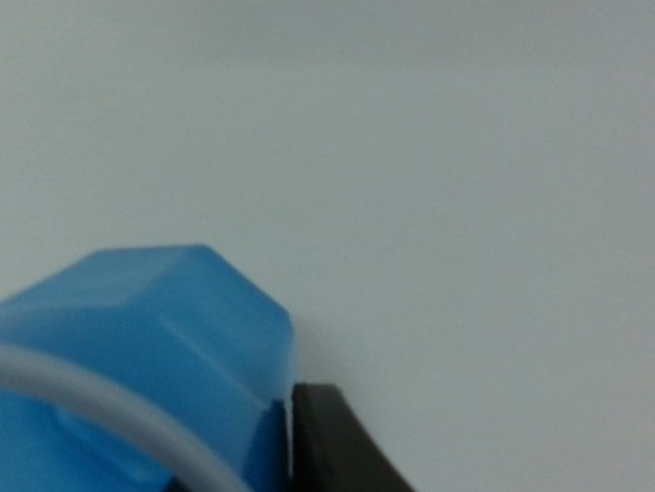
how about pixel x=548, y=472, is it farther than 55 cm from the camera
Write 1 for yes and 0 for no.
0
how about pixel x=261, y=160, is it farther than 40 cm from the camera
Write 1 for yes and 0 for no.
0
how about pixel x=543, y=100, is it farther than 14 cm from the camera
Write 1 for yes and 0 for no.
1
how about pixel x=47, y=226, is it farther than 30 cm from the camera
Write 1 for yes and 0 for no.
0
